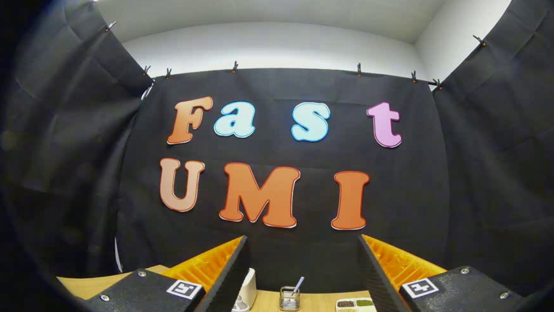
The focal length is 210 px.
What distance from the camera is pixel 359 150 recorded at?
0.902 meters

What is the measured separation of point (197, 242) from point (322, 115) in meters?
0.945

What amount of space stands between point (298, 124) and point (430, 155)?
27.48 inches

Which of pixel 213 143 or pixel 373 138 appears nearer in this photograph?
pixel 373 138

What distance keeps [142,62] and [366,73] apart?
2.698 m

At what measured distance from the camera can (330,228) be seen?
0.800 metres

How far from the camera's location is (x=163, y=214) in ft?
3.156

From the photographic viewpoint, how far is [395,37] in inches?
74.77

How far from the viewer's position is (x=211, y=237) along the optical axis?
867 millimetres

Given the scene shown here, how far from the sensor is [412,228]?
732mm

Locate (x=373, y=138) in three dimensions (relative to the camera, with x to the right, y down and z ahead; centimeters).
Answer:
(45.5, -9.8, 91.7)

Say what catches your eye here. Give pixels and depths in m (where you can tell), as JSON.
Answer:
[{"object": "white cup", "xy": [248, 288], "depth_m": 0.578}, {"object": "small glass", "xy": [290, 299]}]

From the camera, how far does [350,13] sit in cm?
175.5

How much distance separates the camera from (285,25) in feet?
6.671

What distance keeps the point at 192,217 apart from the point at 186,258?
261 millimetres

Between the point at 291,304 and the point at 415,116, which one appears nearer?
the point at 291,304

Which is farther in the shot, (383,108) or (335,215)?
(383,108)

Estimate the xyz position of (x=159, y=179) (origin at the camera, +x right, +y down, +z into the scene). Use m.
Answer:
(-0.663, 0.151, 1.036)
